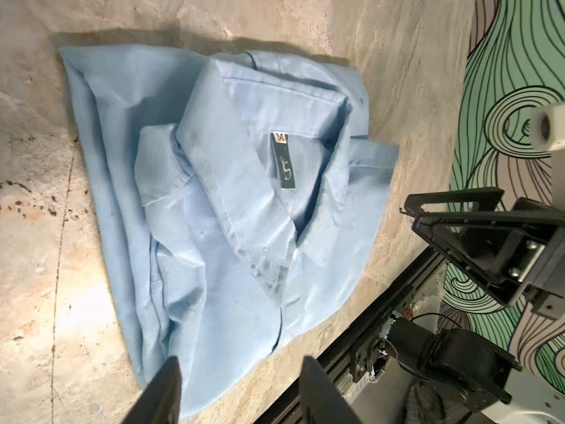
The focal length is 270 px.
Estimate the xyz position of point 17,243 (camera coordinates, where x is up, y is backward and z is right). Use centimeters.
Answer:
(-1.5, -11.9, -13.8)

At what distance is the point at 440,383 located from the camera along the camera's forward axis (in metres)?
0.42

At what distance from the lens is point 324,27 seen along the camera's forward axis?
25.0 centimetres

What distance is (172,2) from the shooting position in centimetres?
15.3

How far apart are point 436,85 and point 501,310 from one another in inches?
20.35

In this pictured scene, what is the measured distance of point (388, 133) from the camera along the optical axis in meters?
0.38

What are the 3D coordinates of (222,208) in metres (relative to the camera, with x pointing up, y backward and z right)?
(0.002, -0.155, -0.036)

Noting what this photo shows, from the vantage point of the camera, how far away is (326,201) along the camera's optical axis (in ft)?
0.72

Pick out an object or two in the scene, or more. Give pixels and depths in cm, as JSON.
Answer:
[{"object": "shirt", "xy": [236, 217], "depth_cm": 16.2}]

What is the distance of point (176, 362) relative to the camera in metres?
0.08

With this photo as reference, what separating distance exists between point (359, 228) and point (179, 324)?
184 mm

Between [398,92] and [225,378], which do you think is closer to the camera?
[225,378]

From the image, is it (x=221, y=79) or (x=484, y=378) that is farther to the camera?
(x=484, y=378)

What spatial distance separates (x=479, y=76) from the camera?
57.8 cm

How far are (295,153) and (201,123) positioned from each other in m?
0.08

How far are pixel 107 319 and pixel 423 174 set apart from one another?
49.8cm

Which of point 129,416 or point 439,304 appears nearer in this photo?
point 129,416

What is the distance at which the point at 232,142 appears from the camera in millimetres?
154
